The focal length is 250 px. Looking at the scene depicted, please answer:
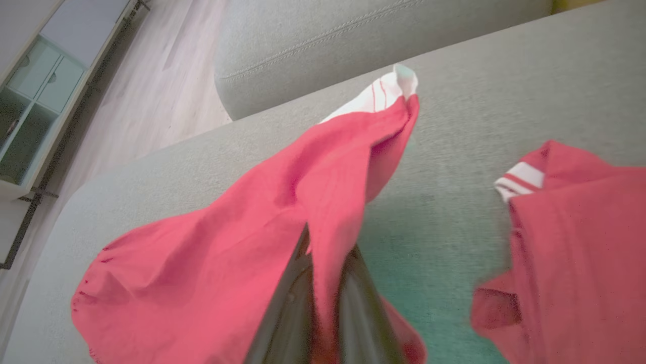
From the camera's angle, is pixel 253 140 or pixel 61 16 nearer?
pixel 253 140

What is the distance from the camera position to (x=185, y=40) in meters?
1.502

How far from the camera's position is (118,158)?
1.312 m

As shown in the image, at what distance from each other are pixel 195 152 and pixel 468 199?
0.313 metres

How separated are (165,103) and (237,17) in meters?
1.094

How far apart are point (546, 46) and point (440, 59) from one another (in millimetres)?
77

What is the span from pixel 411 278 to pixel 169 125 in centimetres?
136.7

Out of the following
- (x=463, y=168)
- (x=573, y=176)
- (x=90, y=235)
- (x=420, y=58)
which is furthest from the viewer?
(x=90, y=235)

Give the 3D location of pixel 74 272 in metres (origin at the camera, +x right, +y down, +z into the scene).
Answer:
(-0.351, 0.099, 0.337)

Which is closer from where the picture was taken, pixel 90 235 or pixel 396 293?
pixel 396 293

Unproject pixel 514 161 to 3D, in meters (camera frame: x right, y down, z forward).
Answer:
(0.119, -0.026, 0.152)

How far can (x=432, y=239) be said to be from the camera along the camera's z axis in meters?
0.153

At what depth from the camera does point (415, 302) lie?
144 mm

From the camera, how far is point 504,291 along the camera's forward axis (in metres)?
0.121

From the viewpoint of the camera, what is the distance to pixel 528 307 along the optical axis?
0.105m

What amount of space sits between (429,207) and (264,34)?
1.333ft

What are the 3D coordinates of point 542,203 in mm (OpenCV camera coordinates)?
(99, 0, 109)

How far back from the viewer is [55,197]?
1548mm

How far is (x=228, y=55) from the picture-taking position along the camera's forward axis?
0.445 meters

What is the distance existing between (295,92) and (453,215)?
14.23 inches

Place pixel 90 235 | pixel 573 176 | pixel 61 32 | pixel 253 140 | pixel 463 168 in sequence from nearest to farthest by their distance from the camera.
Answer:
pixel 573 176 → pixel 463 168 → pixel 253 140 → pixel 90 235 → pixel 61 32

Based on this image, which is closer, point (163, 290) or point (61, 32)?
point (163, 290)

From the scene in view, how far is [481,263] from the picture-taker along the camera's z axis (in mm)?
138
